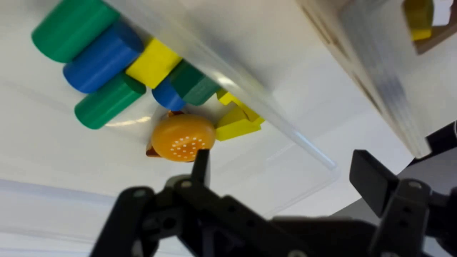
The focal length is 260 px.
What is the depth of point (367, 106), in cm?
34.9
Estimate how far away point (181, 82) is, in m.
0.224
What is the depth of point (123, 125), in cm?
28.8
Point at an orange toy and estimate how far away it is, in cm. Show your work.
Pixel: (184, 137)
Opposite edges: (151, 138), (215, 138)
Span in the image = 215 − 151 = 64 px
Actual span ≈ 6.6 cm
Depth = focal length × actual span / span in the image = 260 × 6.6 / 64 = 26.8 cm
